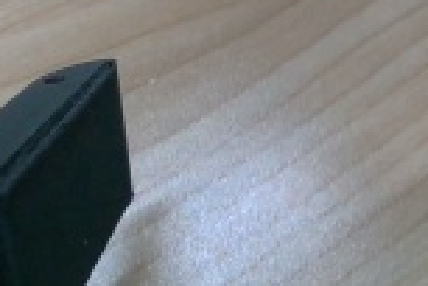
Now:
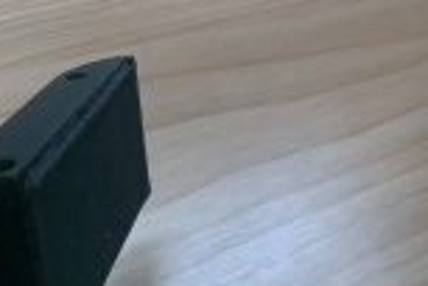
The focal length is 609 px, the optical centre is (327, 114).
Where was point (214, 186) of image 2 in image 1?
hidden
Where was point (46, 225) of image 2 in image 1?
on the gripper
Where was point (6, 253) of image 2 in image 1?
on the gripper
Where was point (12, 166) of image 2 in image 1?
on the gripper
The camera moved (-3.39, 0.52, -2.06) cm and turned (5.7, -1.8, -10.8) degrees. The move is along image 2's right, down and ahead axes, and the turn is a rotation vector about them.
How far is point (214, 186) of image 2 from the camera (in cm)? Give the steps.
Same point in image 1: hidden, so can't triangulate
Estimated depth ≈ 13.4 cm
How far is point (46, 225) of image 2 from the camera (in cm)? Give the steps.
Same point in image 1: it moves with the camera, so can't triangulate
Estimated depth ≈ 7.2 cm
